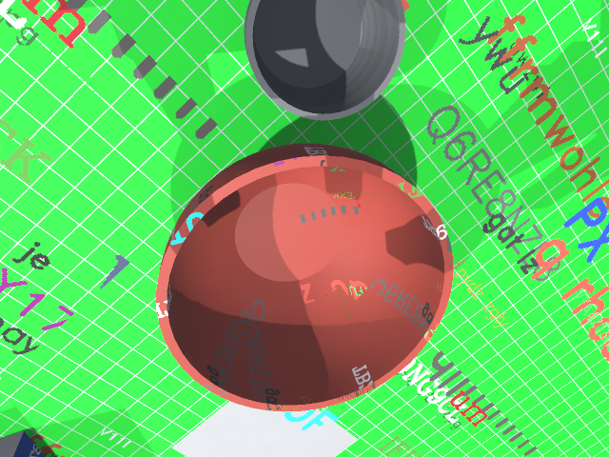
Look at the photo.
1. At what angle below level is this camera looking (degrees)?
62
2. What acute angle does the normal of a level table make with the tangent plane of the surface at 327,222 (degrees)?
90
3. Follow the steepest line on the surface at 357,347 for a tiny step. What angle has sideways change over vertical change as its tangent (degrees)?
13
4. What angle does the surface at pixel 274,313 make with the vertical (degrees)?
41
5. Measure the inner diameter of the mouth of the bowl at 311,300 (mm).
80
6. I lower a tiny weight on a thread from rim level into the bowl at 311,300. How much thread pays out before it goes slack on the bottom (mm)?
42
